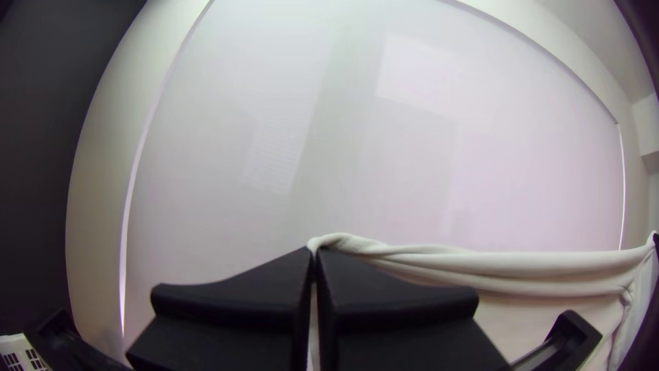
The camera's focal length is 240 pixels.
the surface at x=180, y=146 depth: 0.54 meters.
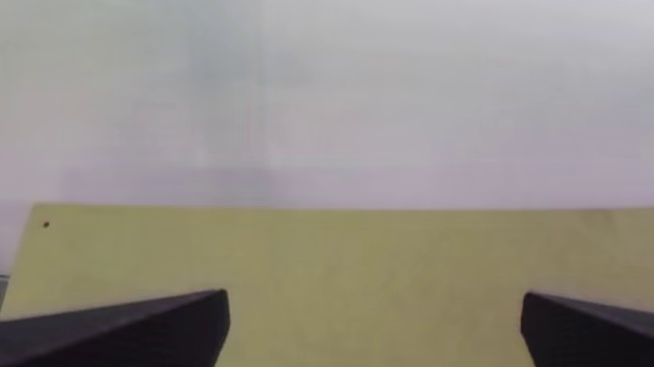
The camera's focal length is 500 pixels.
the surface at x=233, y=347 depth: 0.38 meters.
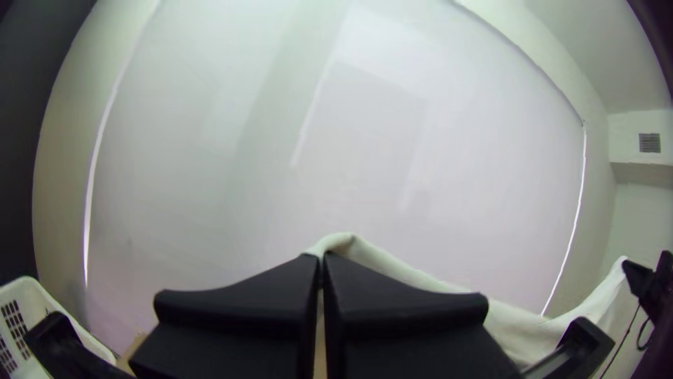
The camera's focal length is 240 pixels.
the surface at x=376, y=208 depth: 0.56 meters.
